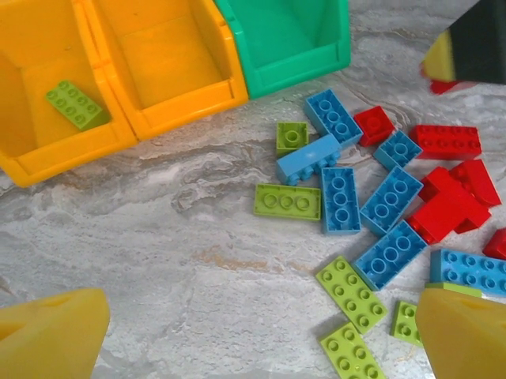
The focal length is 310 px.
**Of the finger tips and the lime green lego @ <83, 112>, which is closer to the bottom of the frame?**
the finger tips

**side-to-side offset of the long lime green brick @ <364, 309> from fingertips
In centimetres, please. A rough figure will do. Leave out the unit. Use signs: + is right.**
9

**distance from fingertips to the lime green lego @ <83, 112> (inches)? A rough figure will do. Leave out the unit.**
13

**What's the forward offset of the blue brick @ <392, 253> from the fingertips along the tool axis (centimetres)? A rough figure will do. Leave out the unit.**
16

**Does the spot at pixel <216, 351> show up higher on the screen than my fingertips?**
no

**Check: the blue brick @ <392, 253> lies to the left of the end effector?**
no

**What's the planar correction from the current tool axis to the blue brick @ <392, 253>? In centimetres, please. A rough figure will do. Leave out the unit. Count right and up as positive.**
(12, -10)

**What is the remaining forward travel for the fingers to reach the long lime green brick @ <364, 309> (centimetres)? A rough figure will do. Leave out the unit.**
13

